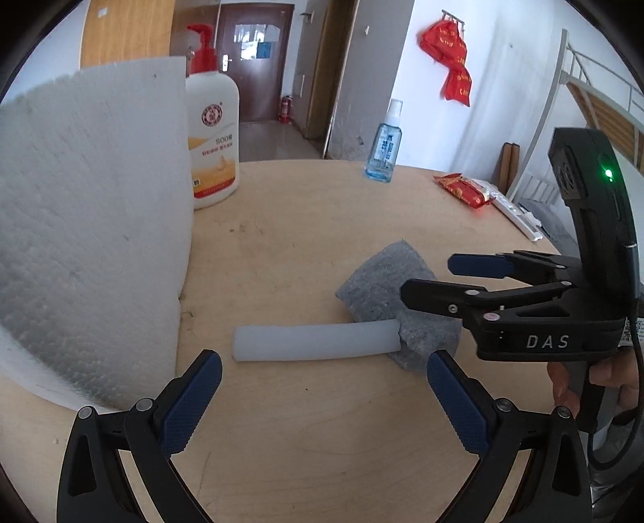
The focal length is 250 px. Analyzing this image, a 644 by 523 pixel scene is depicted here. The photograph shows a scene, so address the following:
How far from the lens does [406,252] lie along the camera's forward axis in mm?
185

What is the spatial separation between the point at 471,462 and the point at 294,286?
18.8 centimetres

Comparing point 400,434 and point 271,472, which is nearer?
point 271,472

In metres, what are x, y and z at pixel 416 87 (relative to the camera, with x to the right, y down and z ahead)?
(0.575, -1.196, 1.107)

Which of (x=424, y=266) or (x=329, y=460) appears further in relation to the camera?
(x=424, y=266)

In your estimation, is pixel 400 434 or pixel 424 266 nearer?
pixel 400 434

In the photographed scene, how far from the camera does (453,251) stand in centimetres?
25.8

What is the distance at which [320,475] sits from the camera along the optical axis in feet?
0.34

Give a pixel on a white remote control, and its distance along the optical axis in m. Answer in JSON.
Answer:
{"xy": [519, 217], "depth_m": 0.361}

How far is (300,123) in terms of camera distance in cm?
272.9

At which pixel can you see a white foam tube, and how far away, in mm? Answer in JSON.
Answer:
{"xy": [318, 342], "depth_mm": 152}

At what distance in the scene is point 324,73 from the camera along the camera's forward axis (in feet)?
6.52

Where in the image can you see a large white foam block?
[89,225]

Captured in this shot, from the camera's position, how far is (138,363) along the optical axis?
84 mm

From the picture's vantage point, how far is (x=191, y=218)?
184mm

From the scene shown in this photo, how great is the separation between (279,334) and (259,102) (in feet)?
12.97

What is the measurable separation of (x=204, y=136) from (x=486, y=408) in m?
0.27

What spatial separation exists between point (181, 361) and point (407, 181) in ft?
1.29

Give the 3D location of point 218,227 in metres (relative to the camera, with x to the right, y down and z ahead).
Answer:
(-0.103, -0.052, 0.224)

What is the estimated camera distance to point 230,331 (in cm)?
15.6
